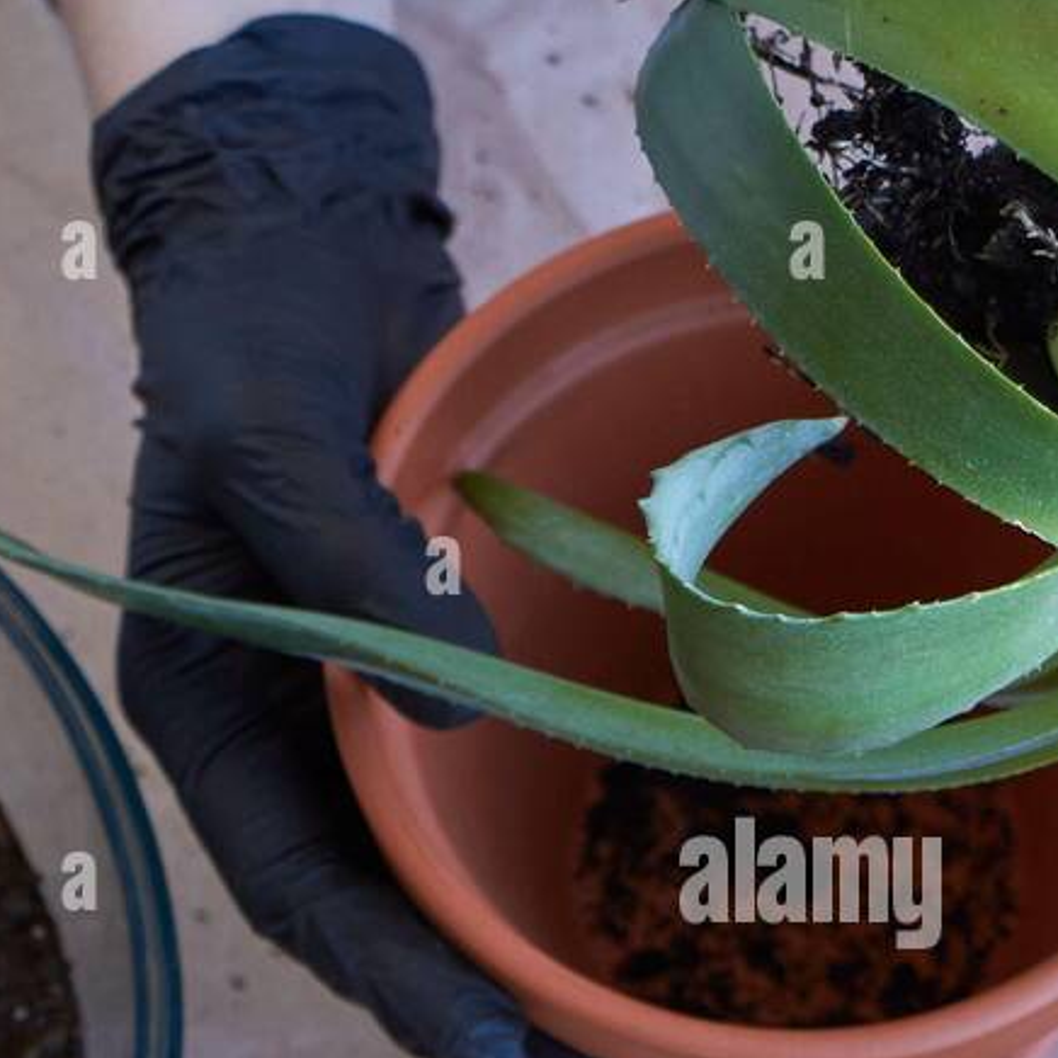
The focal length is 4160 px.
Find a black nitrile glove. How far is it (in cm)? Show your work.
Pixel: (297, 498)
Edge pixels: (231, 35), (391, 1037)
Size in pixels = √((391 − 231)² + (1037 − 35)²) = 1015 px
Actual size ≈ 22.2 cm
Depth = focal length × actual size ÷ size in pixels = 4160 × 22.2 ÷ 1015 = 91.0 cm
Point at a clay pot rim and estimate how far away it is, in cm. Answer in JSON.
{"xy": [734, 1037], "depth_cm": 81.4}
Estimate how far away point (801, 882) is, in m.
0.94
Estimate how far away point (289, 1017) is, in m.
1.00
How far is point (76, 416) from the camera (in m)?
1.03
